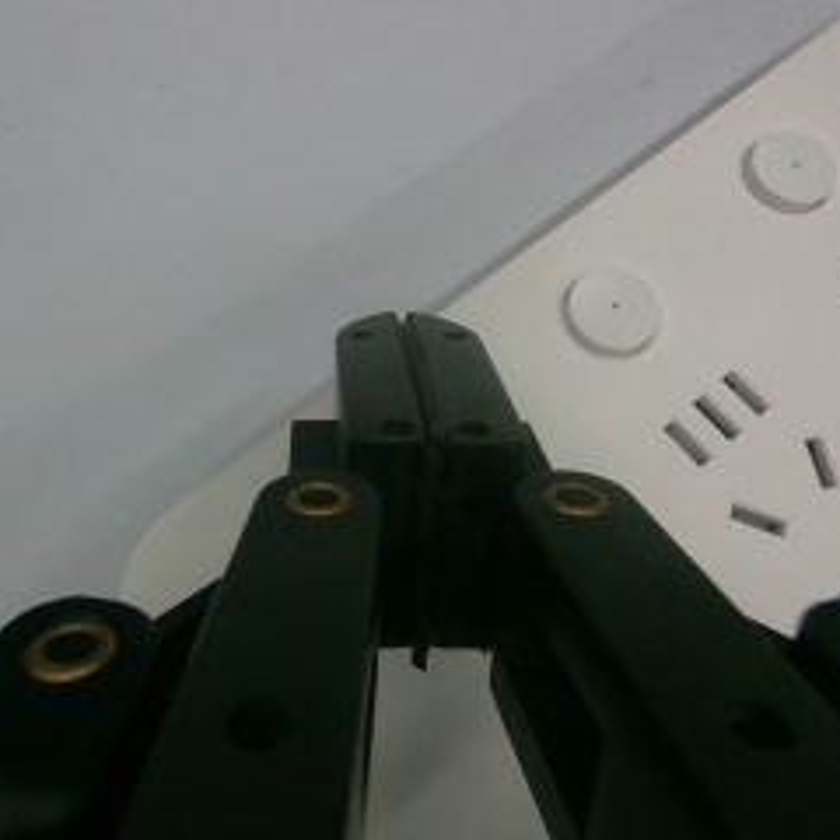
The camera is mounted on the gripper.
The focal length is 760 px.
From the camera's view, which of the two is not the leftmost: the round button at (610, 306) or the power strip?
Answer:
The power strip.
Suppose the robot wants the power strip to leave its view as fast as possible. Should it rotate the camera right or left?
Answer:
Left.
